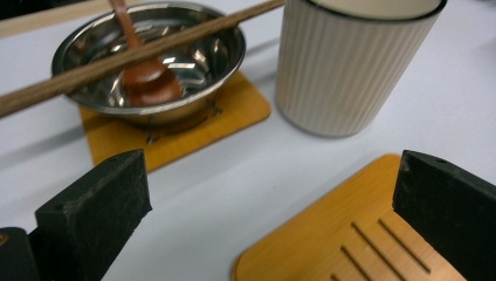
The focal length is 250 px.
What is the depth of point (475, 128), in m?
0.207
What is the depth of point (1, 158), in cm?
18.7
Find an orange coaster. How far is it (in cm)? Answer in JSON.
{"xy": [116, 137], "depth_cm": 19.4}
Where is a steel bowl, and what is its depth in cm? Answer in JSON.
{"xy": [204, 62], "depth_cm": 22.8}
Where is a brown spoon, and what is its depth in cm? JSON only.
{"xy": [150, 83], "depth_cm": 19.2}
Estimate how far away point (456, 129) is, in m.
0.206
